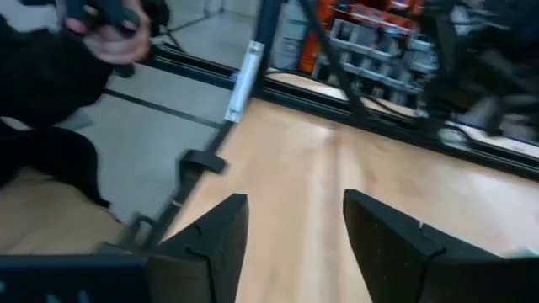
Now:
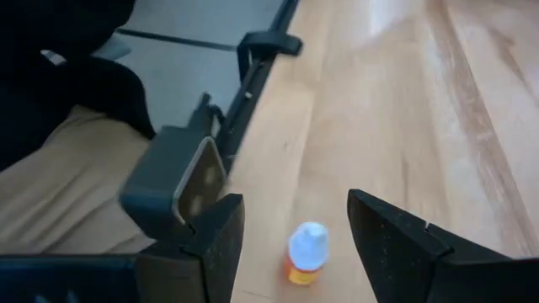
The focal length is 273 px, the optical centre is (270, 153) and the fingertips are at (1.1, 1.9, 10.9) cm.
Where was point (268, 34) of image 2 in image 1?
[202, 155]
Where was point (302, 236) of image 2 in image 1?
out of view
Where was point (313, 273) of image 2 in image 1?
out of view
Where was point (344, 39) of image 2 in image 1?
[261, 164]
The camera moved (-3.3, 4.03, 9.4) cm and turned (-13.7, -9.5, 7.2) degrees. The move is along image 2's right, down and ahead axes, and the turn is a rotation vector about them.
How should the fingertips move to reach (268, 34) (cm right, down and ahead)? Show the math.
Match in image 1: (202, 155)
Lens distortion: small
Without the rotation = (202, 155) rotated by (13.7, 9.5, -7.2) degrees = (244, 95)
Parallax in y = 95 - 34 = 61 px
Pixels from centre = 95 - 153 = -58 px
Depth = (focal length * move down - pixels from centre * move ahead) / parallax = (273 * 4.03 - (-58) * 9.4) / 61 = (1100.19 - (-545.2)) / 61 = 1645.39 / 61 = 27.0 cm
Right of the camera = (x - centre x) * depth / focal length = (268 - 270) * 27.0 / 273 = -0.2 cm
Down from the camera = (y - centre y) * depth / focal length = (34 - 153) * 27.0 / 273 = -11.8 cm
From the fingertips = (right, down, depth) - fingertips = (-0.2, -11.8, 27.0) - (1.1, 1.9, 10.9) = (-1.3, -13.7, 16.1) cm
Is that point where the fingertips would close? no
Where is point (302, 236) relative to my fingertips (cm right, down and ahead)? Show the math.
Match in image 1: out of view, so can't triangulate
Depth ≈ 11.0 cm
Right of the camera = (x - centre x) * depth / focal length = (302 - 270) * 11.0 / 273 = 1.3 cm
Down from the camera = (y - centre y) * depth / focal length = (236 - 153) * 11.0 / 273 = 3.3 cm
From the fingertips = (right, down, depth) - fingertips = (1.3, 3.3, 11.0) - (1.1, 1.9, 10.9) = (0.2, 1.4, 0.1) cm
Is that point where the fingertips would close? maybe
